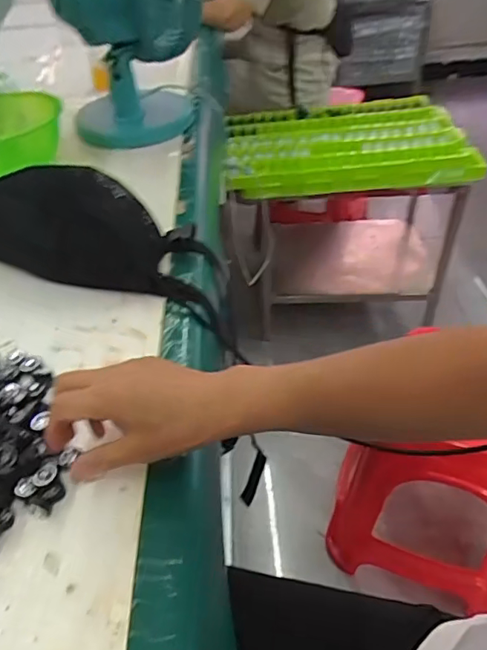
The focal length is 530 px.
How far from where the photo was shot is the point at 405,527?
122.1 centimetres

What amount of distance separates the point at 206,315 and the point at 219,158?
68.1 centimetres

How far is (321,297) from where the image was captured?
1.573 m

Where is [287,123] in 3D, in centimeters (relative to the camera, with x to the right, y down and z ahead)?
(12.1, -56.4, 155.9)

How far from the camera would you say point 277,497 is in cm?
117.1

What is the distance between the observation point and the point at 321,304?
5.207 feet

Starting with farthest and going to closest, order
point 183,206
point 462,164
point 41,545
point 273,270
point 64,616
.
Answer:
point 273,270, point 462,164, point 183,206, point 41,545, point 64,616

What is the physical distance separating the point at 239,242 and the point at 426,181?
82.3cm

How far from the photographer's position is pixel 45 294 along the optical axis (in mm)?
579

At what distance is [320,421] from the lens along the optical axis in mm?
381

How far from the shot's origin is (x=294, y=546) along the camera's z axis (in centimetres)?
116.3

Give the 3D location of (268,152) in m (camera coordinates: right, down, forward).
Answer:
(0.063, -0.453, 1.455)

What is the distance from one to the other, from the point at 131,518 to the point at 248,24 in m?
1.487

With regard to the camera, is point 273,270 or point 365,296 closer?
point 365,296

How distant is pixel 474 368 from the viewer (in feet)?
1.188

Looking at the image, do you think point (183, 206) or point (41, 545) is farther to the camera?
point (183, 206)

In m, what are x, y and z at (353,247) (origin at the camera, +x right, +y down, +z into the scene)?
(0.382, -0.267, 1.930)

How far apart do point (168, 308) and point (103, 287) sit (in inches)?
3.14

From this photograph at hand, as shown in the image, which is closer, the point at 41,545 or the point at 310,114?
the point at 41,545

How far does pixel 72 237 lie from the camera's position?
0.574m

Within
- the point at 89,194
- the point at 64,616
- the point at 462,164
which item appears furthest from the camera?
the point at 462,164

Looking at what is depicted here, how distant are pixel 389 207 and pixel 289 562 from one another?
1193 mm

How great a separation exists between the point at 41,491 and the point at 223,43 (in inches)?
57.09
